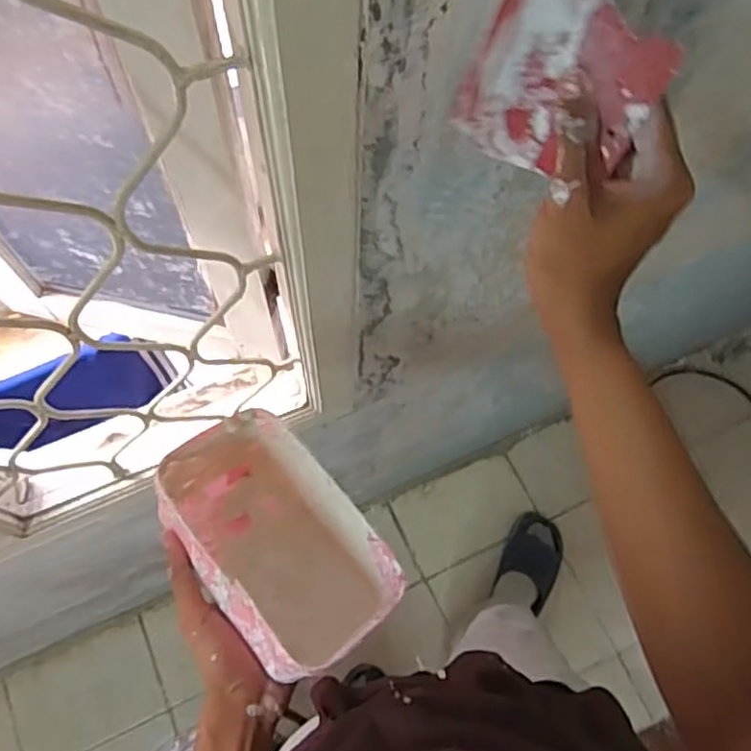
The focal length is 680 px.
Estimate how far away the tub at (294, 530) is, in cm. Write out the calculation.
Edge pixels: (192, 438), (353, 649)
True span ~ 20.6 cm
Span in pixels = sqrt((353 - 192)**2 + (649 - 438)**2) = 265 px
Distance = focal length * true span / span in pixels = 680 * 20.6 / 265 = 52.9 cm
